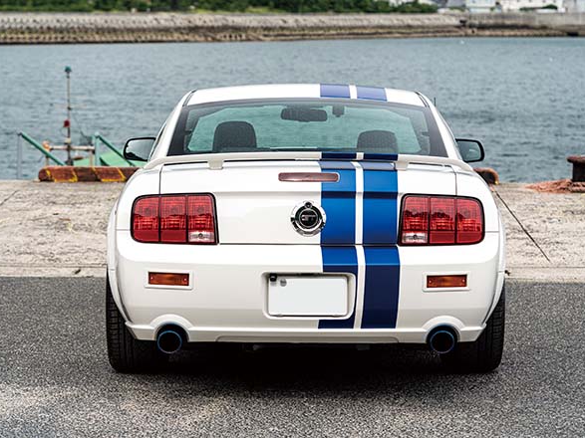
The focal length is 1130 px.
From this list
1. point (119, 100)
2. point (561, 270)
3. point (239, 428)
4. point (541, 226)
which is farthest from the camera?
point (119, 100)

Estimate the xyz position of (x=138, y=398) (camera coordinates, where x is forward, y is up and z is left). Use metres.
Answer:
(4.96, -0.79, 0.68)

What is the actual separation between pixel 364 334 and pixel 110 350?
1.27m

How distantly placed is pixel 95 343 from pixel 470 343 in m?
2.01

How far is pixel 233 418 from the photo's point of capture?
15.4ft

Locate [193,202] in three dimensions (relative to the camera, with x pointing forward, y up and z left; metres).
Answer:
(4.72, 0.07, 0.41)

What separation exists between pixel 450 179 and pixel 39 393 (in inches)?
80.4

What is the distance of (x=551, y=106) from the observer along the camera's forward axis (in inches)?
2179

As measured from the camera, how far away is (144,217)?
4.75 m

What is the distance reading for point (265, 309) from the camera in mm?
4619

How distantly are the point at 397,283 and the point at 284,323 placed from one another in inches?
19.2

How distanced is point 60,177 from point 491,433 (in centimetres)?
869

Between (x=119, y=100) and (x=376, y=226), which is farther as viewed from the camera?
(x=119, y=100)

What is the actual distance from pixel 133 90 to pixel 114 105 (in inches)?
425

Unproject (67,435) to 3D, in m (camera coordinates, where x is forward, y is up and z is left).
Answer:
(4.45, -0.85, 0.88)

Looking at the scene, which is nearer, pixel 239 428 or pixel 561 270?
pixel 239 428

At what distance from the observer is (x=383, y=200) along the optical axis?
4684mm

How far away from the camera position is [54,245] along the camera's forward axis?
29.2ft

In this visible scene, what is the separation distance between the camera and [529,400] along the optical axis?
4.96m

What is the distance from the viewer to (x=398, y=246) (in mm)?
4683

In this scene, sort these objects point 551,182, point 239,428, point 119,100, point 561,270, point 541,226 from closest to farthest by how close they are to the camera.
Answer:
point 239,428, point 561,270, point 541,226, point 551,182, point 119,100

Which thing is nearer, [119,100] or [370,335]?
[370,335]

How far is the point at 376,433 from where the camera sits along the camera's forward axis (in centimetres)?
449
